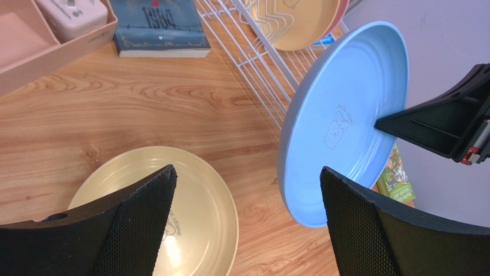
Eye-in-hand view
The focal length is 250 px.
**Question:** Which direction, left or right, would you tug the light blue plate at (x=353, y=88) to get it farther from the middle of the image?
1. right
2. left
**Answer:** 1

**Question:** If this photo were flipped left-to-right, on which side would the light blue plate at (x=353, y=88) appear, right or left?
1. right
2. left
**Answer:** 2

